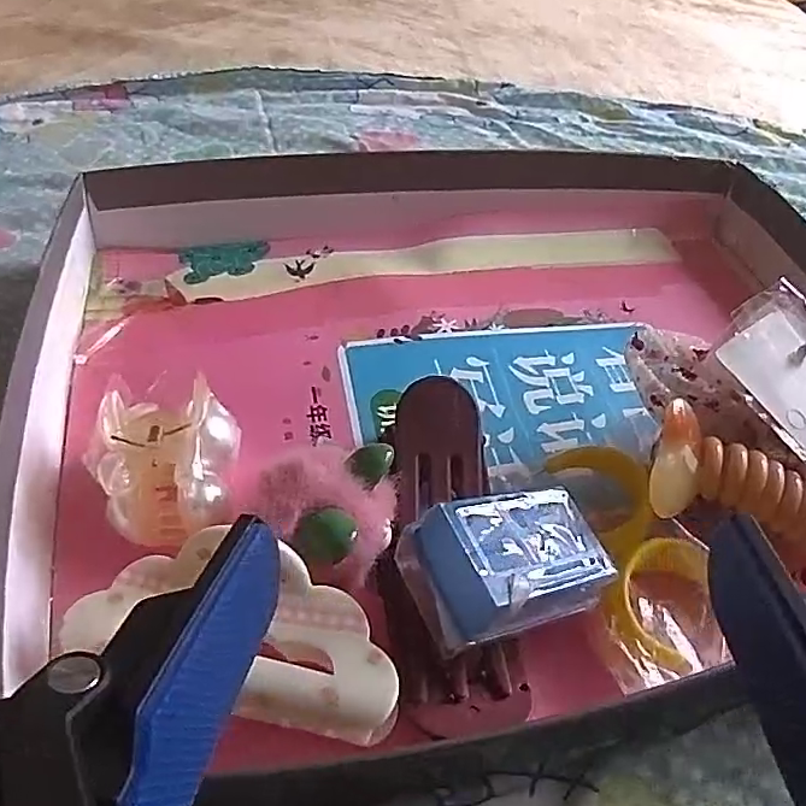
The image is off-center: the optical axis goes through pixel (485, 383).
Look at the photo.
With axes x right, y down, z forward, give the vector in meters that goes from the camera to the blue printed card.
0.001, 0.010, 0.253
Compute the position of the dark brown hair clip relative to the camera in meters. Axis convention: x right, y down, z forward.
-0.013, 0.028, 0.202
